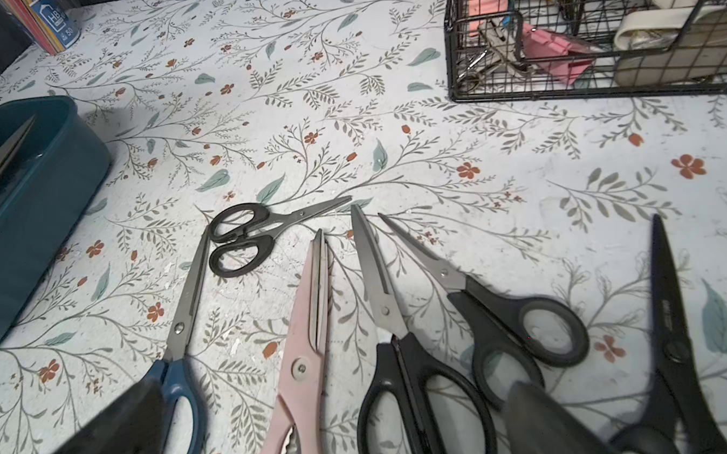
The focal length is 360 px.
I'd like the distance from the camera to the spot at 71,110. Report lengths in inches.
12.6 in
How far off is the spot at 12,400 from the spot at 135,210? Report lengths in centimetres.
15.8 cm
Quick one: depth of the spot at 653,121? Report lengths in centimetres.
26.2 cm
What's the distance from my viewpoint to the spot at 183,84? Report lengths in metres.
0.420 m
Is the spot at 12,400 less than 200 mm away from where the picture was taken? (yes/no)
no
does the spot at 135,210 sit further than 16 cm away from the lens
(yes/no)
yes
